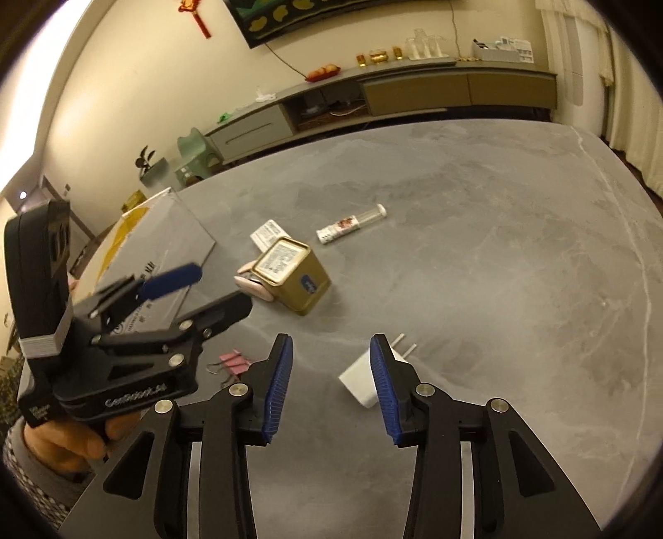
How far back from the lens is the spot at x=403, y=487? [inches] Just the number.
4.8
Please report the distance between the lens and the spot at x=337, y=350. [inches] Just the number.
8.1
what depth is the spot at x=195, y=267 at
[inches] Just the number.
7.8
depth of the spot at x=284, y=248
[inches] Just the number.
9.0
What's the additional depth of the spot at x=233, y=253 compared with the spot at x=160, y=219? [inches] Just the number.
2.5
Let me check the distance from the spot at x=337, y=350 to the spot at x=233, y=253. [inches] Just the number.
8.8
